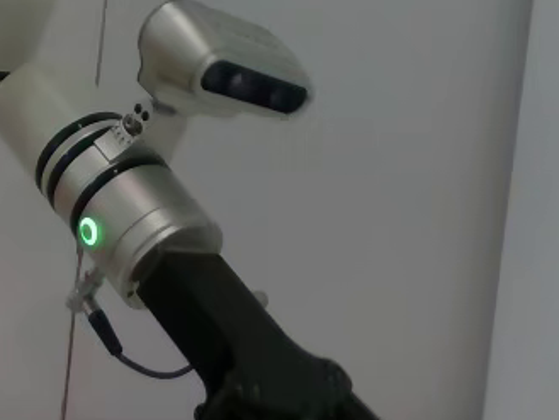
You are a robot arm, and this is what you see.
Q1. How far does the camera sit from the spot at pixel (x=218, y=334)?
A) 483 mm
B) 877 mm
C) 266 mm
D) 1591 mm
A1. A

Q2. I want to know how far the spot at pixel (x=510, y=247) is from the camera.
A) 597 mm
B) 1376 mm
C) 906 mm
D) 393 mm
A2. C

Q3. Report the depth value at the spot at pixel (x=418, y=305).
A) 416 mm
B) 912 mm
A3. B

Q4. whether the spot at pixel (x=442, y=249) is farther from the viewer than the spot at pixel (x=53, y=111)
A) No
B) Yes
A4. B

